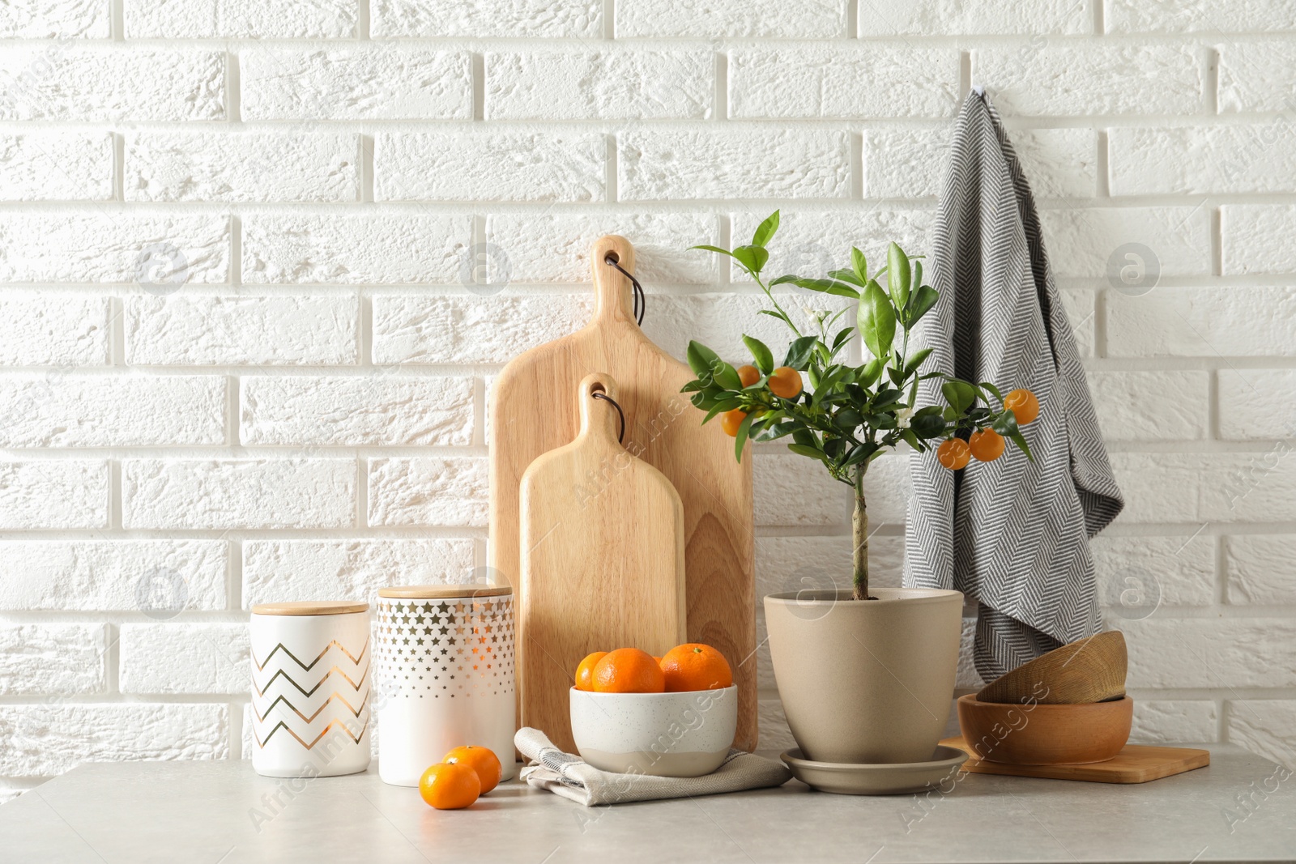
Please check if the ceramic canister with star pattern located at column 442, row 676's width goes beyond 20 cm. No
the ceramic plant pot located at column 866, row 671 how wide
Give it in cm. 13.8 cm
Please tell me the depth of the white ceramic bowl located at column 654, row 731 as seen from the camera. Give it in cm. 114.8 cm
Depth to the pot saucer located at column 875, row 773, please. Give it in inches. 44.8 in
